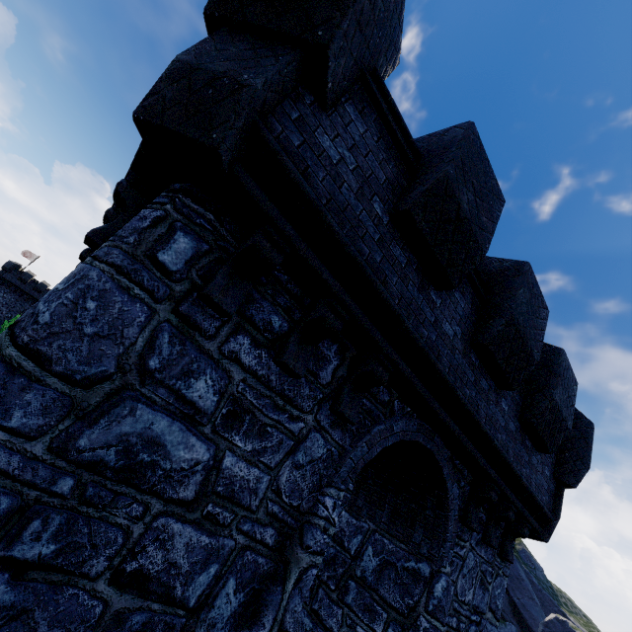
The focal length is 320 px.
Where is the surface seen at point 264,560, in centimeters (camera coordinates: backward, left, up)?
(-315, 52, -244)

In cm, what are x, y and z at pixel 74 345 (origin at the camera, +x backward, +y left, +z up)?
(-226, 173, -21)

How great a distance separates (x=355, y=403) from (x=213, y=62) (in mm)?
3645

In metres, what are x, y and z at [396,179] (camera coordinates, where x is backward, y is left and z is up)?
(-3.91, -1.00, 1.69)

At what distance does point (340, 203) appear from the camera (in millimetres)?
3283

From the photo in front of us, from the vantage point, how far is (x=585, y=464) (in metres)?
7.57

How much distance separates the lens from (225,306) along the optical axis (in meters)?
2.77

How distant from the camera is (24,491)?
6.78 feet

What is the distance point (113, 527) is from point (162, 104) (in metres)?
3.33

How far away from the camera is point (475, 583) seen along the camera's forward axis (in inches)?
233

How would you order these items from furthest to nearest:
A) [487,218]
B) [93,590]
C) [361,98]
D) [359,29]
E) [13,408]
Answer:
1. [487,218]
2. [361,98]
3. [359,29]
4. [93,590]
5. [13,408]

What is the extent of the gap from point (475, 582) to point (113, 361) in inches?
290

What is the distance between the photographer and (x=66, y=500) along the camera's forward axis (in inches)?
86.7

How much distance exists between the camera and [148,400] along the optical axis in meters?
2.54

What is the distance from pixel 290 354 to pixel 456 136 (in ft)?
11.5

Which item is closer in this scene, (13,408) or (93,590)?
(13,408)

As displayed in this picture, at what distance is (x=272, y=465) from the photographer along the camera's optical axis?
3.24 meters

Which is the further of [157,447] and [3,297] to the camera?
[3,297]

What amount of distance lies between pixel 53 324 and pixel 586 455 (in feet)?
34.6

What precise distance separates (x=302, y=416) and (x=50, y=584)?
2.25 meters

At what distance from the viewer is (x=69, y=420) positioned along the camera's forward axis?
2223 millimetres

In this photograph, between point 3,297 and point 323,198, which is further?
point 3,297

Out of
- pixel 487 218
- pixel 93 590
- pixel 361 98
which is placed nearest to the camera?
pixel 93 590
